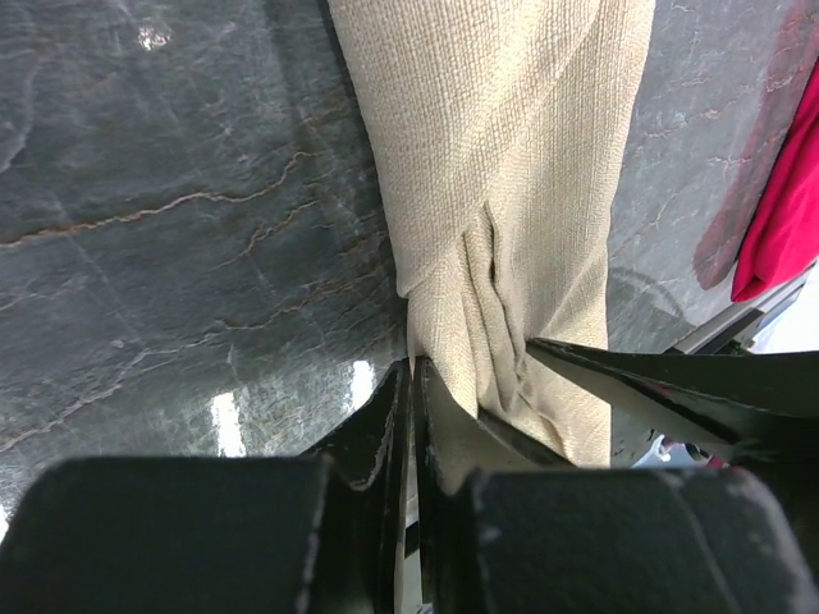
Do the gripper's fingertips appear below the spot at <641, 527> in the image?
no

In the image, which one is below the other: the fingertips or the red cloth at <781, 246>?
the fingertips

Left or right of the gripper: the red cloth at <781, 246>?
right

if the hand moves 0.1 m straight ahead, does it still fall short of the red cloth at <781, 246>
yes

